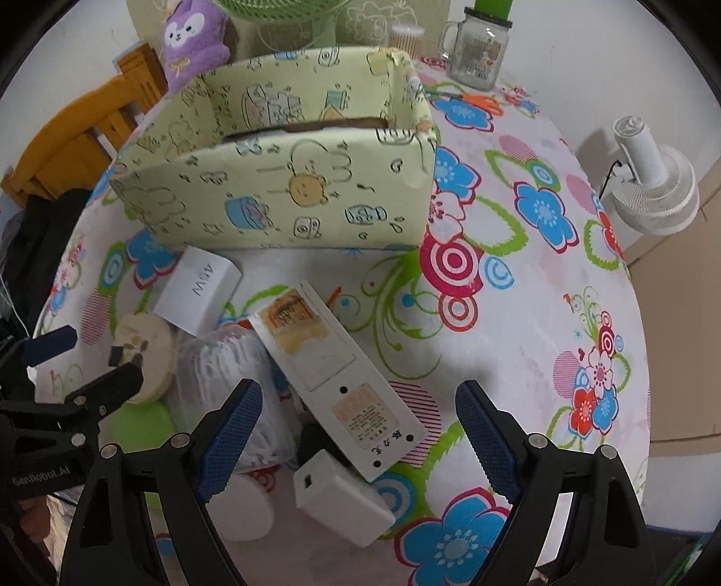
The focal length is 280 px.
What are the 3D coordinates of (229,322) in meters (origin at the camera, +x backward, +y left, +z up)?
(-0.178, 0.090, -0.009)

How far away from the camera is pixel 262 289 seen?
0.186 m

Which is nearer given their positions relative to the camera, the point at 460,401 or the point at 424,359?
the point at 460,401

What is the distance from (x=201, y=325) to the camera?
0.516 ft

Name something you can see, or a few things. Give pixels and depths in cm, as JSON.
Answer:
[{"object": "pale green storage box", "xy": [289, 199], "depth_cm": 13.7}, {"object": "white charger cube", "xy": [338, 501], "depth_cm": 10.6}, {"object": "long white power strip", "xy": [338, 374], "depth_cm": 14.8}, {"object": "white box", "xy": [198, 291], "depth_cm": 15.9}]

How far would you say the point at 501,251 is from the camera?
19.7 cm

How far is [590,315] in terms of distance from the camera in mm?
179

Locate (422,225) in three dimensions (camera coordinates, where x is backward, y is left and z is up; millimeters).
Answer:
(-159, -38, 50)

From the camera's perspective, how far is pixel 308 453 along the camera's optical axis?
0.478ft

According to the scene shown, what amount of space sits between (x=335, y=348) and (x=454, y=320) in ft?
0.271

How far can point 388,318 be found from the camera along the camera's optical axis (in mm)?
179

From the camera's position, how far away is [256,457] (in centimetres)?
13.2

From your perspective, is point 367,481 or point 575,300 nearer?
point 367,481

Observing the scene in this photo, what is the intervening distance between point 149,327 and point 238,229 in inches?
4.14

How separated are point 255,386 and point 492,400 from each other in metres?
0.145

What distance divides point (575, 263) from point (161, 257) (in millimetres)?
373

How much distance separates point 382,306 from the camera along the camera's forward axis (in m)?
0.182

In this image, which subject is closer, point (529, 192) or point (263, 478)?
point (263, 478)
